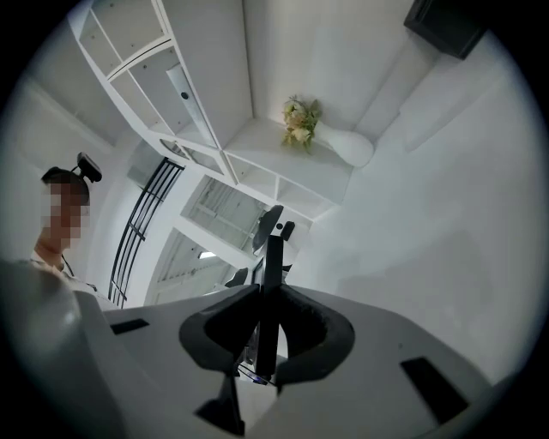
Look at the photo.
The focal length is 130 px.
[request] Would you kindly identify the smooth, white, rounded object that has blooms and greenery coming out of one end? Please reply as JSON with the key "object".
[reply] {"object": "vase"}
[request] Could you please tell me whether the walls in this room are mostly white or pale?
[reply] Yes, they are.
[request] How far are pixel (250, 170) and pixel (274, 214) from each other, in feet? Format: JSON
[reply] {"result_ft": 1.5}
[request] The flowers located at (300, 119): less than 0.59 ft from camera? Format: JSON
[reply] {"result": false}
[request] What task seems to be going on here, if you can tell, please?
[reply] No clear task; the gripper isn't visibly handling anything.
